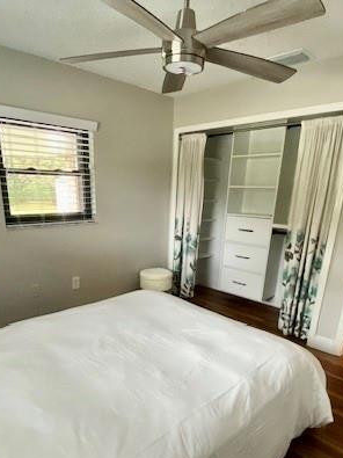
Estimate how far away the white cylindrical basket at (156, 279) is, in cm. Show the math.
Opposite edges: (139, 279), (173, 279)
Physical span ≈ 39.0 cm
Span in pixels = 173 − 139 = 34 px
Focal length ≈ 280 px
Depth = focal length × physical span ÷ span in pixels = 280 × 39.0 ÷ 34 = 321.2 cm
